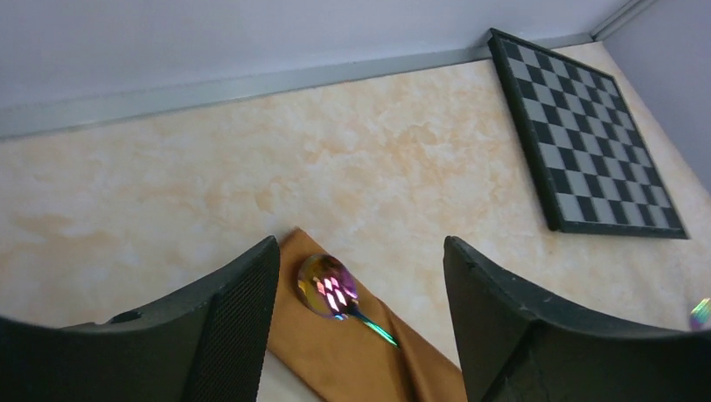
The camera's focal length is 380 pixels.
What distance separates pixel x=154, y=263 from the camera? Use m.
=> 0.245
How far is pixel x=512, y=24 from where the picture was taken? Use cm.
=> 55.3
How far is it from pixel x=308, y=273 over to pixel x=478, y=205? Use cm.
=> 22.7
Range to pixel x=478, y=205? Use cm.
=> 40.8
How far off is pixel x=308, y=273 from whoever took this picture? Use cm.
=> 26.0
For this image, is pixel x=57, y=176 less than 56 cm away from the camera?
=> Yep
